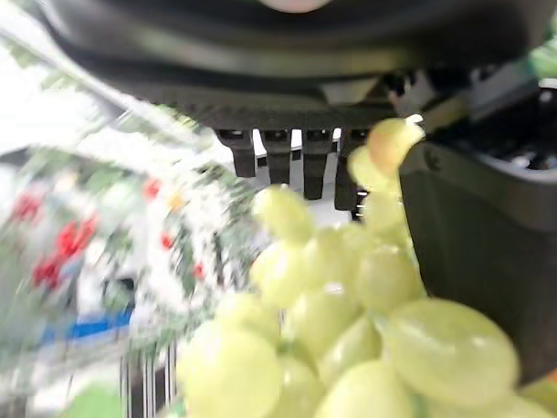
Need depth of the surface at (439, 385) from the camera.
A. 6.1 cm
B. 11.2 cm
A. 6.1 cm
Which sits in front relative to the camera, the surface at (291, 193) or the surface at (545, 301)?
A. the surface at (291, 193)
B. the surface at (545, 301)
B. the surface at (545, 301)
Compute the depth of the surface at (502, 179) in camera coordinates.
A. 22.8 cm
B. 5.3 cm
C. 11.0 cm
B. 5.3 cm
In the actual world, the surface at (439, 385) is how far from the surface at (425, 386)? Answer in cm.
0.3 cm
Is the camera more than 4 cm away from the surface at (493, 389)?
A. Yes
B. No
A. Yes
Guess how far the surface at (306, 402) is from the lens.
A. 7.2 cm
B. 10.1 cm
A. 7.2 cm
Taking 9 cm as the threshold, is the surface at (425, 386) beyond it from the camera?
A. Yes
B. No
B. No
